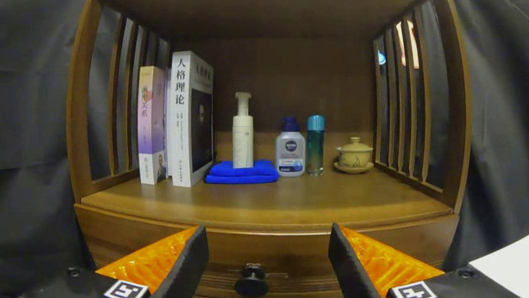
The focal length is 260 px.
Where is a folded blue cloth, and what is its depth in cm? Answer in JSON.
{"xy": [241, 175], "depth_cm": 45.5}
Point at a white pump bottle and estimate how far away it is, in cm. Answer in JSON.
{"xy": [243, 133], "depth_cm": 51.1}
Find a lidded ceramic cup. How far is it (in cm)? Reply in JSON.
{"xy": [354, 155], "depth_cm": 51.3}
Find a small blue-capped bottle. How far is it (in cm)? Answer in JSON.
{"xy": [289, 149], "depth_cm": 50.3}
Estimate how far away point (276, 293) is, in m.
0.253
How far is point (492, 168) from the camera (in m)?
0.733
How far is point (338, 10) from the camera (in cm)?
43.5
